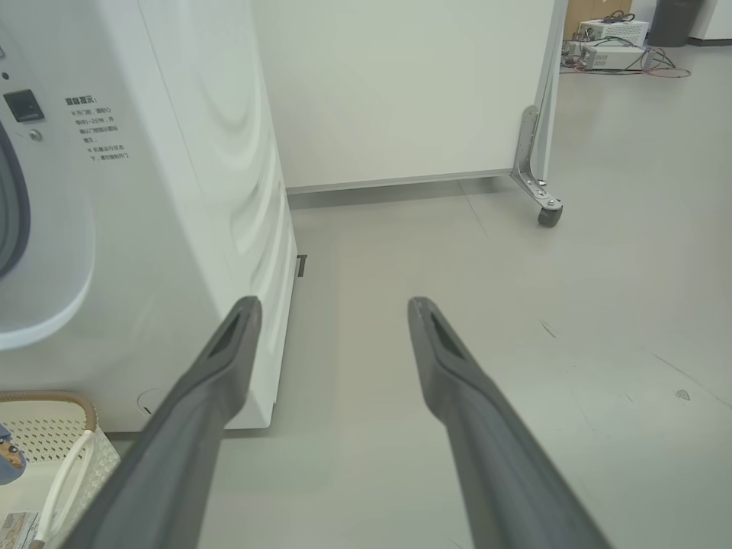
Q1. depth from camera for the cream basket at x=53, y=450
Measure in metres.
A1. It's about 0.449 m away.

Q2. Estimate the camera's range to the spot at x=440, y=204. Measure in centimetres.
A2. 109.8 cm, roughly.

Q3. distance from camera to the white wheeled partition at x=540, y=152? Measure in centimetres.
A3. Maybe 105.3 cm.

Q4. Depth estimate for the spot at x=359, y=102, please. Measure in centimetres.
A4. It's 93.3 cm away.

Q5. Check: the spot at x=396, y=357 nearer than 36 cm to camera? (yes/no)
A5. No.

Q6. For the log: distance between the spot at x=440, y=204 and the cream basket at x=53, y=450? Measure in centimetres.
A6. It comes to 100.6 cm.

